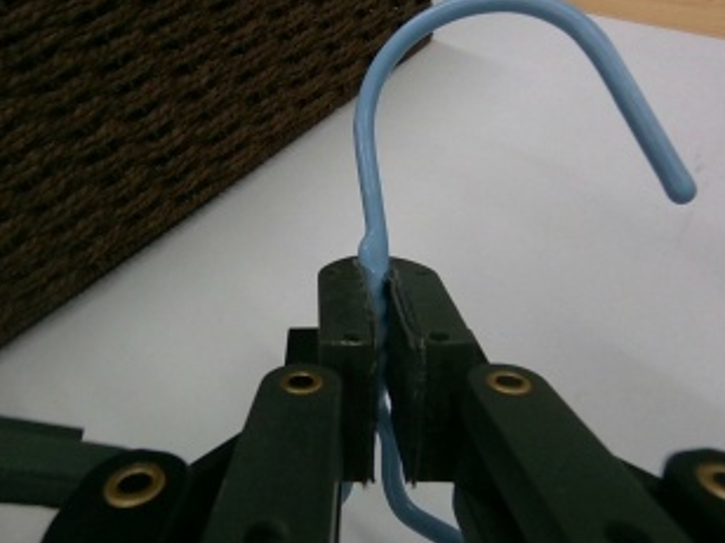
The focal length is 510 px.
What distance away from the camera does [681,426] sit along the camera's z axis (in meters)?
0.157

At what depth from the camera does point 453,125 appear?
265 mm

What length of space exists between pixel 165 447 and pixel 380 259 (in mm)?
120

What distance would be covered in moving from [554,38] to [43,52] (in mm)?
263

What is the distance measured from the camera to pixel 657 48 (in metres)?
0.278

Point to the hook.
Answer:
[368, 144]

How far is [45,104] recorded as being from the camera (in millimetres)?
181

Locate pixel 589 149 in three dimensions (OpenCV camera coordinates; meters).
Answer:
(0.102, -0.055, 0.238)

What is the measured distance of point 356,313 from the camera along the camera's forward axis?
0.086 m

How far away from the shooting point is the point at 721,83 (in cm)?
25.1

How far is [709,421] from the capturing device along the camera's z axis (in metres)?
0.157

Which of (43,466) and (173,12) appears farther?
(173,12)

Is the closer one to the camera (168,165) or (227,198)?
(168,165)

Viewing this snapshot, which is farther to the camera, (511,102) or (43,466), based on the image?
(511,102)

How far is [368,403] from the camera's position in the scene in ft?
0.255

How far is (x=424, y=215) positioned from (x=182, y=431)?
13.3 centimetres

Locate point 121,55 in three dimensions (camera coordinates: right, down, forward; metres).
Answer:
(-0.093, -0.084, 0.191)

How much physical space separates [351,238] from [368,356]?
152 mm
